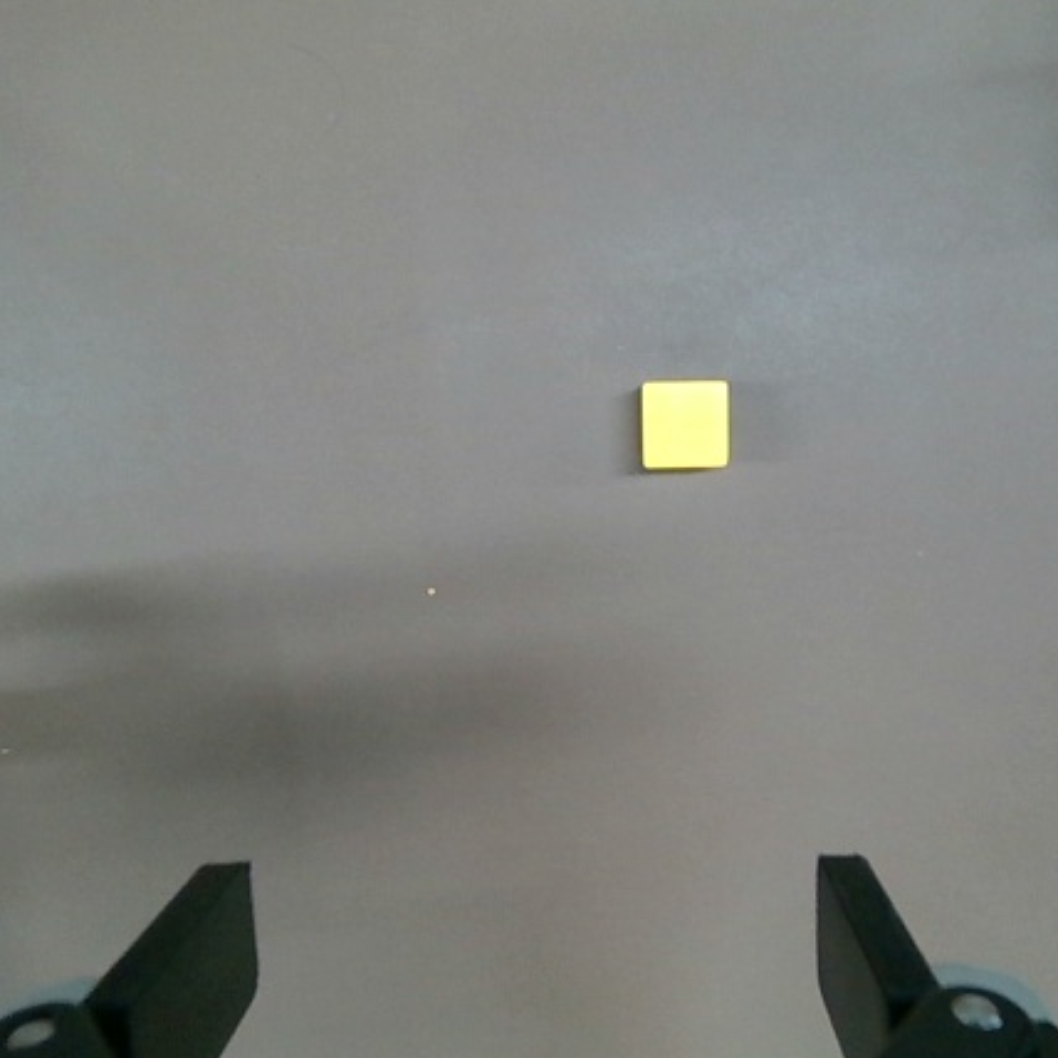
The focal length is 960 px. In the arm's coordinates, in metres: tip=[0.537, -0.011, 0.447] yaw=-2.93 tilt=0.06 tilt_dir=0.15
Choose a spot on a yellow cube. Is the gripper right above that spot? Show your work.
Yellow cube: at (683, 411)
Where the gripper would land: (615, 542)
Error right in the picture: about 0.041 m
Error up in the picture: about 0.082 m
Picture right, in the arm's axes = (cos(yaw), sin(yaw)) = (cos(-2.93), sin(-2.93)) = (-0.978, -0.210)
Picture up, in the arm's axes = (-sin(yaw), cos(yaw)) = (0.210, -0.978)
Move = error right * picture right + error up * picture up = 0.041 * (-0.978, -0.210) + 0.082 * (0.210, -0.978) = (-0.023, -0.089) m
New position = tip + move = (0.537, -0.011) + (-0.023, -0.089) = (0.514, -0.100) m
Distance to move = sqrt((-0.023)^2 + (-0.089)^2) = 0.092 m
Lined up (within 0.02 m)? 0.092 >= 0.02, so no
